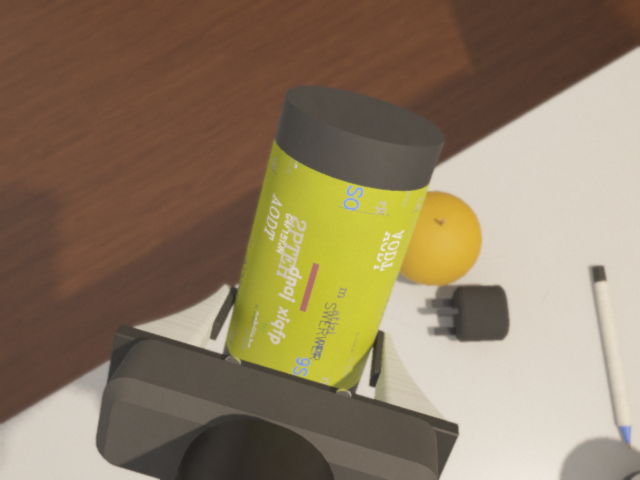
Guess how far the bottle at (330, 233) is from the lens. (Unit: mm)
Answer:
approx. 222 millimetres
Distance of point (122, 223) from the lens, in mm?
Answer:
approx. 1240 millimetres
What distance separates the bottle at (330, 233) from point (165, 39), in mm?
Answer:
approx. 1231 millimetres
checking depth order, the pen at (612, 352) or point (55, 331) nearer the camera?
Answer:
the pen at (612, 352)
